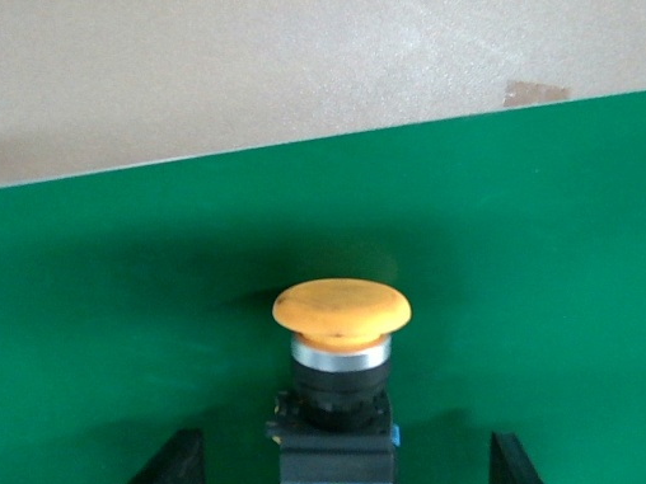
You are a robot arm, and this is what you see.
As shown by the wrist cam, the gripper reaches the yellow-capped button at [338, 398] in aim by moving up.
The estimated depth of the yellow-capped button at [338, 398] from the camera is 133 millimetres.
